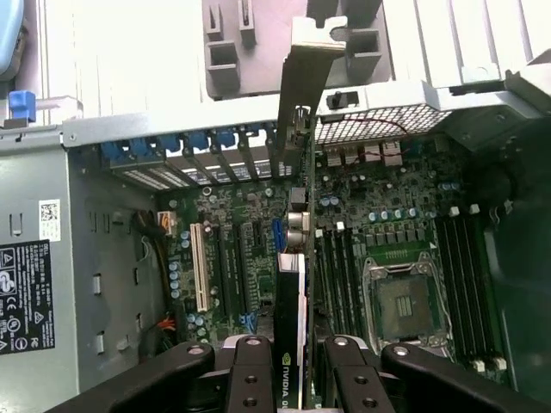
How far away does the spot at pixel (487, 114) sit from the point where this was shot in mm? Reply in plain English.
Somewhere near 244 millimeters.
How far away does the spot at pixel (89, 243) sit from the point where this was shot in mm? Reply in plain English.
Somewhere near 224 millimeters.
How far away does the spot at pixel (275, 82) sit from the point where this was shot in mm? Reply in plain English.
Somewhere near 381 millimeters.
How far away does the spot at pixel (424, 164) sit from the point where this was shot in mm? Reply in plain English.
Somewhere near 353 millimeters.
